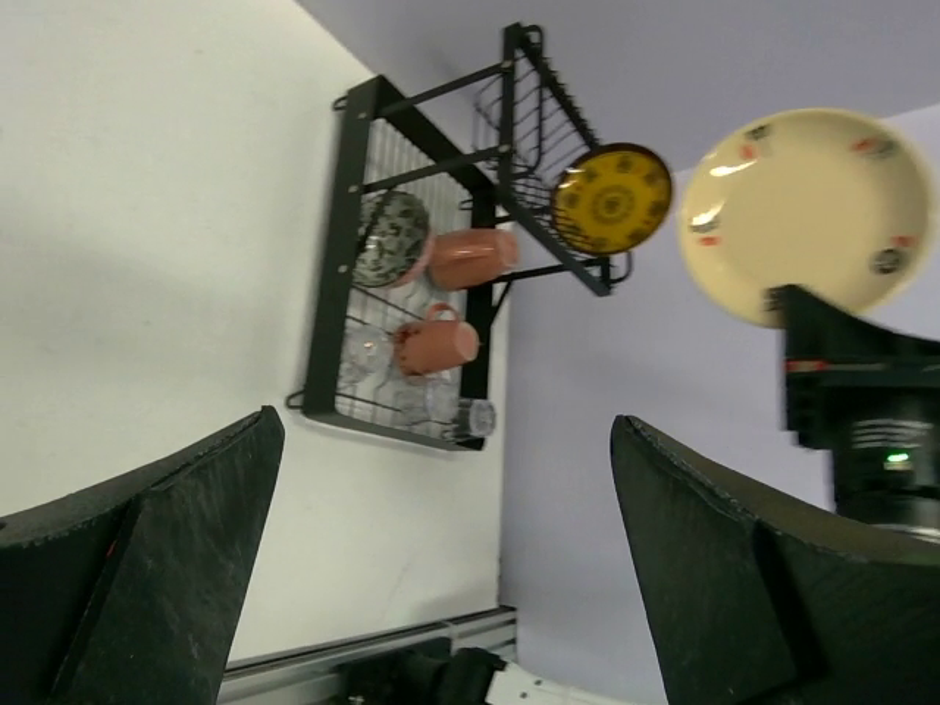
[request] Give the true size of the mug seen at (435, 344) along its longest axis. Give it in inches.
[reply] around 3.8 inches
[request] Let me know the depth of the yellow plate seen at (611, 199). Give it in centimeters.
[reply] About 70.4 centimeters from the camera.
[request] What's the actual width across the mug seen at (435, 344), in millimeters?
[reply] Probably around 65 millimeters.
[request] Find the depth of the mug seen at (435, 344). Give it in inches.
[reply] I'd estimate 26.2 inches.
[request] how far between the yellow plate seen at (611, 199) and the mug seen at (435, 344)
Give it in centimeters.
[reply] About 28.2 centimeters.
